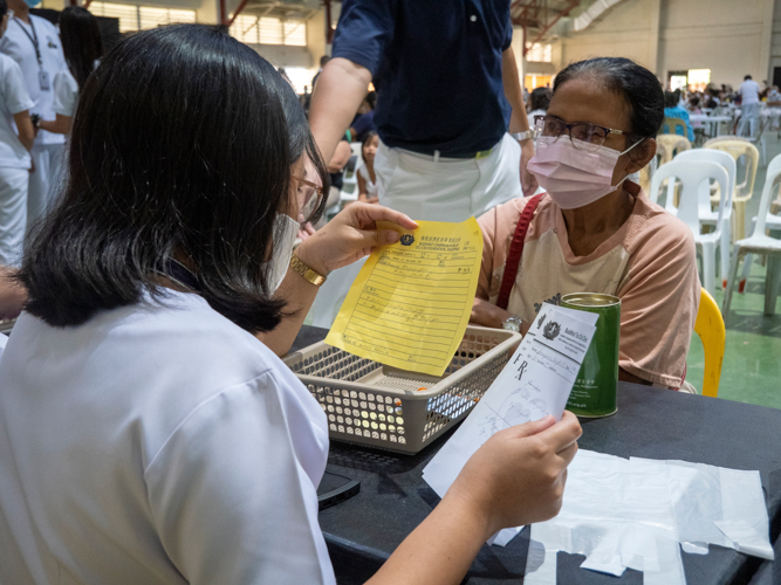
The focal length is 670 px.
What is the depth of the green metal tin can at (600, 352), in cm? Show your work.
Edges: (590, 292), (590, 417)
Actual size ≈ 18.5 cm
Size in pixels = 417 - 292 = 125 px
Distance = focal length * actual size / size in pixels = 670 * 18.5 / 125 = 99.2 cm
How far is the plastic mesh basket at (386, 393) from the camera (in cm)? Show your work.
Edges: (285, 364), (520, 338)
Actual size ≈ 32.6 cm
Size in pixels = sqrt((520 - 285)^2 + (364 - 338)^2) = 236 px
Distance = focal length * actual size / size in pixels = 670 * 32.6 / 236 = 92.6 cm
